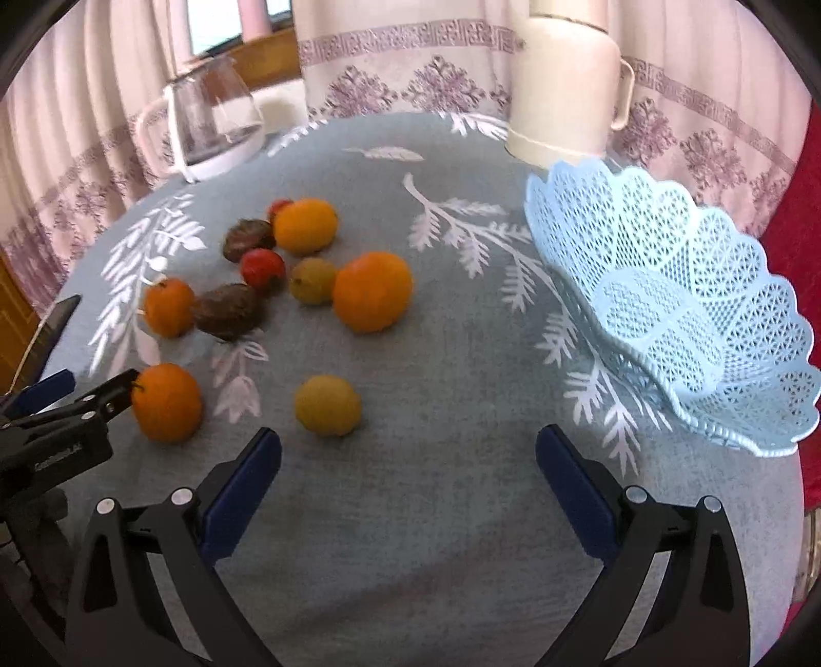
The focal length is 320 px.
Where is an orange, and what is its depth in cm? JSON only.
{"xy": [374, 288], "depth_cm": 14.1}
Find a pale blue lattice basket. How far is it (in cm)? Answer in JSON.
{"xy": [665, 320], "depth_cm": 14.6}
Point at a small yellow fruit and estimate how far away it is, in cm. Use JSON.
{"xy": [326, 404], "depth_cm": 11.5}
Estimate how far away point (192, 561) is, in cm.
3.9
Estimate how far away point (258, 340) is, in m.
0.160
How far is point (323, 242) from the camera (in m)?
0.198
